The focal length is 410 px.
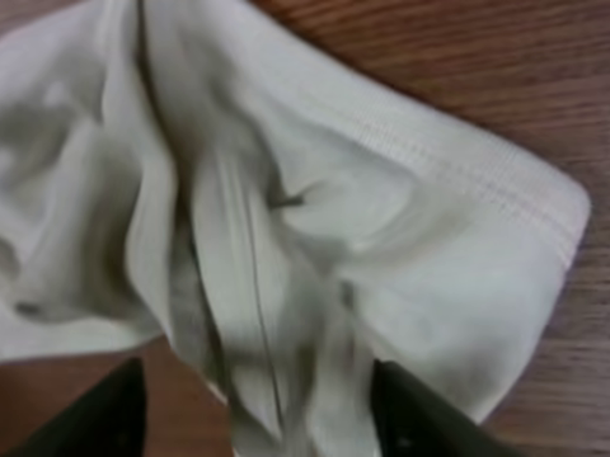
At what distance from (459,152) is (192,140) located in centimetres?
6.7

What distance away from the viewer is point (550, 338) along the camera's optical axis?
115mm

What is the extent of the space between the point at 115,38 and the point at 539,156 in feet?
0.372

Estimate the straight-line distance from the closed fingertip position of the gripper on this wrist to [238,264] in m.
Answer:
0.031

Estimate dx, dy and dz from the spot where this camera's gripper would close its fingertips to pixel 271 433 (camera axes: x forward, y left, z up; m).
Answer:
(0.026, 0.001, -0.026)

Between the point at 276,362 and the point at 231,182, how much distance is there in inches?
2.02

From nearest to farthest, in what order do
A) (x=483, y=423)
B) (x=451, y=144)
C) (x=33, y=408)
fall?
(x=451, y=144) → (x=483, y=423) → (x=33, y=408)

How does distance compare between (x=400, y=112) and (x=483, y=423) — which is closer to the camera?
(x=400, y=112)

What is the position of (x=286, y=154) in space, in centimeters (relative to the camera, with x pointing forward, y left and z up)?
(10.9, 0.5, 2.0)

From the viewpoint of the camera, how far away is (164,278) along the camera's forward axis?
112 millimetres

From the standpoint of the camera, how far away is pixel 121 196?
11.4cm

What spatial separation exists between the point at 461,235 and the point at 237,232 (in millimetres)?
55

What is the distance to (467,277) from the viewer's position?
0.101 meters

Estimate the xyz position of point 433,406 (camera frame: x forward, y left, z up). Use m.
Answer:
(0.072, -0.022, -0.030)

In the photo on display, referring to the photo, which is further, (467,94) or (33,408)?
(33,408)

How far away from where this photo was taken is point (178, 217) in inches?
4.38

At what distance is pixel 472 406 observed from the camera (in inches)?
4.37

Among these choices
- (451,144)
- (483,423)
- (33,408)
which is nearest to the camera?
(451,144)

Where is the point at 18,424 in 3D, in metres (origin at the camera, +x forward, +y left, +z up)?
(0.154, 0.114, -0.078)

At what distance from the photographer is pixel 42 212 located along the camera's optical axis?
12.1 cm

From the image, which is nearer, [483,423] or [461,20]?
[461,20]

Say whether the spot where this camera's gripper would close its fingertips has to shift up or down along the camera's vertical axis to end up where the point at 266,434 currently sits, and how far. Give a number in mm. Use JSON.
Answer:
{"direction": "down", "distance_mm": 27}

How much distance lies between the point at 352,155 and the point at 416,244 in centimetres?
2.7

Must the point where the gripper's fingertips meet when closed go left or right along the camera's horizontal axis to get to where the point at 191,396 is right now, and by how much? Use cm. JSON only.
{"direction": "left", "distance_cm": 3.0}

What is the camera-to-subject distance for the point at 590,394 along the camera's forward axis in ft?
0.383

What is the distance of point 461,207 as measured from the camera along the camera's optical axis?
98 mm
